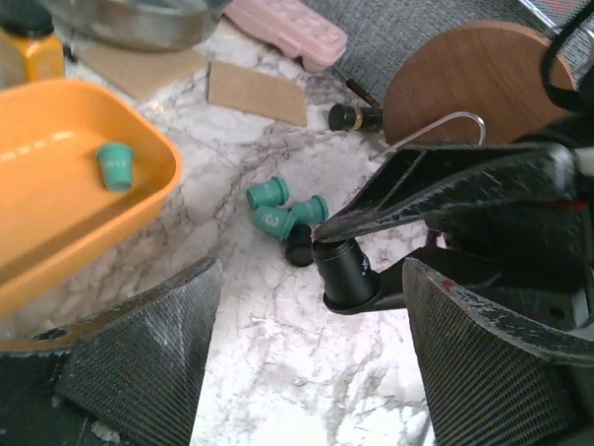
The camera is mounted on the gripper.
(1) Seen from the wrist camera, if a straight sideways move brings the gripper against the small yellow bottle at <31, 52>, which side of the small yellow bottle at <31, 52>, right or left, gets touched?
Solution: right
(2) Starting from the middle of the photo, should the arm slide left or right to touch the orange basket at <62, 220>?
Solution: left
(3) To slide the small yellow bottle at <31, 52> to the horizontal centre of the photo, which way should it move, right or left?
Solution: right
